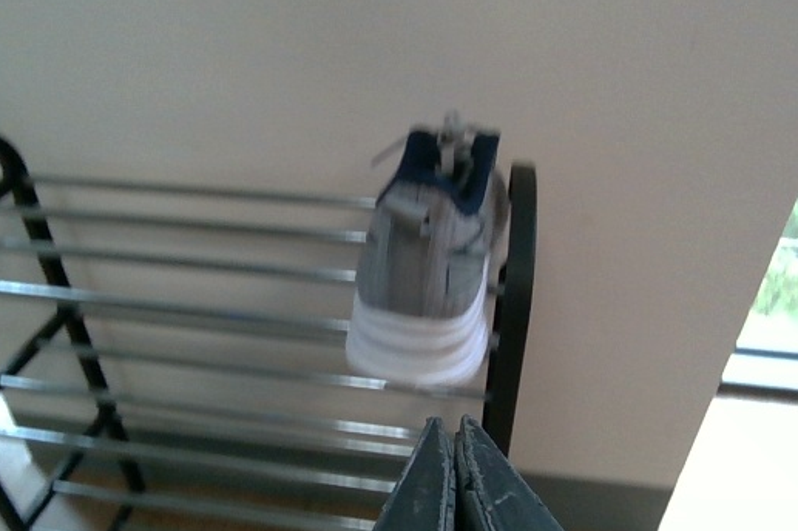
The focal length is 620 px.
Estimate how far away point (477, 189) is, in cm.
33.6
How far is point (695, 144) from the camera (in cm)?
49.7
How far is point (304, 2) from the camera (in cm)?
45.4
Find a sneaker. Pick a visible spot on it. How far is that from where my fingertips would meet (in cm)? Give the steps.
Where the fingertips would meet: pixel (451, 435), depth: about 10.0 cm
Sneaker: pixel (428, 283), depth: about 32.5 cm
Forward = object depth - fingertip depth = 32.5 - 10.0 = 22.5 cm
Right of the fingertips: about 0.5 cm
Down from the fingertips: about -3.0 cm
Straight-line distance = sqrt(forward^2 + right^2 + down^2) = sqrt(22.5^2 + 0.5^2 + (-3.0)^2) = 22.7 cm
